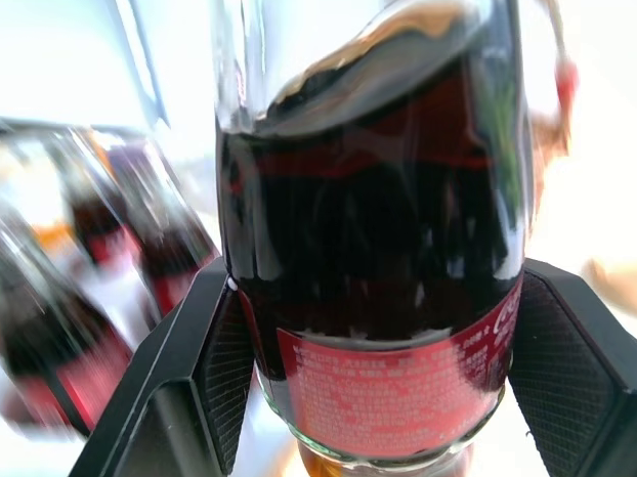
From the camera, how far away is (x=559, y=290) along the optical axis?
70mm

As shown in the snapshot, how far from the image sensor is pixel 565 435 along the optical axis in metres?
0.063

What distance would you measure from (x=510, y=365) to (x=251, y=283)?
0.051m

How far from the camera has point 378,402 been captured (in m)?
0.062

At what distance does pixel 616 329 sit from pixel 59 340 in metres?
0.208

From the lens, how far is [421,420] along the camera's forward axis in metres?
0.064

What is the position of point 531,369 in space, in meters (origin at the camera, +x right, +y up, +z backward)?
(0.038, -0.023, -0.072)

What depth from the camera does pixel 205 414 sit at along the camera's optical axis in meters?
0.060

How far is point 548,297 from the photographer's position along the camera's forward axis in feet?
0.229

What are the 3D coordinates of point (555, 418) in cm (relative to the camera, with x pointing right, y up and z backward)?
(3.9, -2.9, -6.6)

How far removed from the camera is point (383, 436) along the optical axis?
0.065 meters

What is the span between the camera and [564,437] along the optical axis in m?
0.063

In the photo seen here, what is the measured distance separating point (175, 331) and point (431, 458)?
0.049m

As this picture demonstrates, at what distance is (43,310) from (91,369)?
36 mm

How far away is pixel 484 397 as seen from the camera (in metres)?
0.068

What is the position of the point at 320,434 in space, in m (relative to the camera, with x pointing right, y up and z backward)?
(0.000, -0.033, -0.068)

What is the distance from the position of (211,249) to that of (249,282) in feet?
0.638
